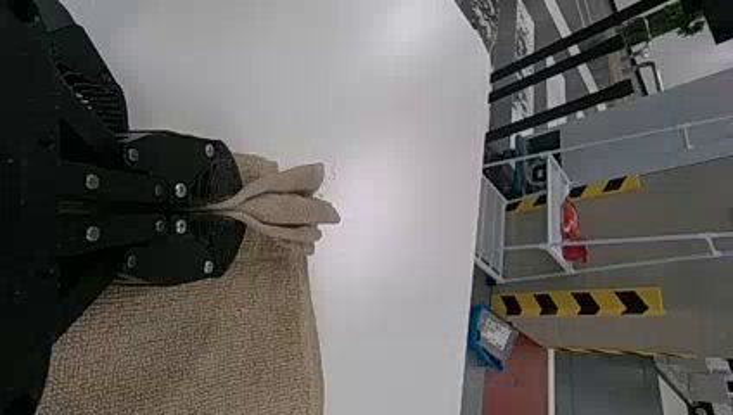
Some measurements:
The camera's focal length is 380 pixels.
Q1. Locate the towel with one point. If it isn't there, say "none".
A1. (197,344)

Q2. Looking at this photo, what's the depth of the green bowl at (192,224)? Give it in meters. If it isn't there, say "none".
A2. none

